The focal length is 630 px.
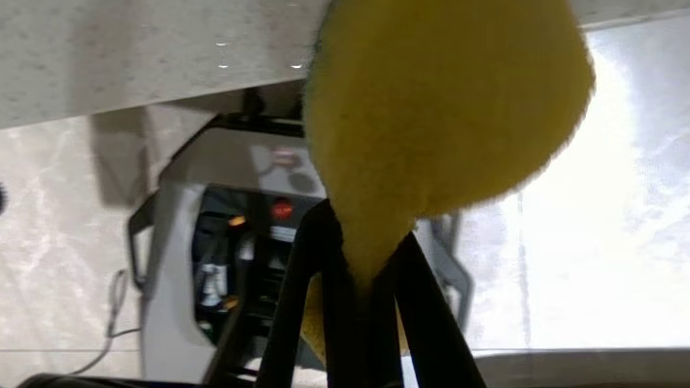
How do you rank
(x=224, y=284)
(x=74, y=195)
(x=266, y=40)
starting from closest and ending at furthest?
(x=266, y=40)
(x=224, y=284)
(x=74, y=195)

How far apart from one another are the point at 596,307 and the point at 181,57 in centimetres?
106.9

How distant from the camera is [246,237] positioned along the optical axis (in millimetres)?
1011

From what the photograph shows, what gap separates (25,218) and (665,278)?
1.280m

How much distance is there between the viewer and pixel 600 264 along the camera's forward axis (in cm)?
112.4

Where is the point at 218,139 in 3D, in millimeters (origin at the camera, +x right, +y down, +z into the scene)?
(-200, -84, 976)

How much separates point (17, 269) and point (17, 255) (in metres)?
0.037

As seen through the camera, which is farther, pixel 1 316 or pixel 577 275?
pixel 1 316

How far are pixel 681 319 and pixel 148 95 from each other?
44.63 inches

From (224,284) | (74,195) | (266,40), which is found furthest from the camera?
(74,195)

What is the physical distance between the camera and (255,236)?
1007 mm

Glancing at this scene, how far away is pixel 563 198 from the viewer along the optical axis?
3.609 feet

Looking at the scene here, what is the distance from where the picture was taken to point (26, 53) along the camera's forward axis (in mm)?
263

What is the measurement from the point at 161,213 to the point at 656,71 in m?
0.820

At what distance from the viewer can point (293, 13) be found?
236 mm

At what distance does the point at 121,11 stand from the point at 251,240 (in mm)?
782

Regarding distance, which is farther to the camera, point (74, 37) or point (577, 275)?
point (577, 275)

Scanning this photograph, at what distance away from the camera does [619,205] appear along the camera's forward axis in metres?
1.089

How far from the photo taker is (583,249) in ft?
3.673

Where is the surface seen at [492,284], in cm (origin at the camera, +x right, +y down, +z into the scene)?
(26.9, 16.9, 116.8)

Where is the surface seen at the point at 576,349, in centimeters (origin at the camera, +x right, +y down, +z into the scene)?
(42.9, 29.1, 117.5)

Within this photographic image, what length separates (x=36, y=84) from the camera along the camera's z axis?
0.879 ft
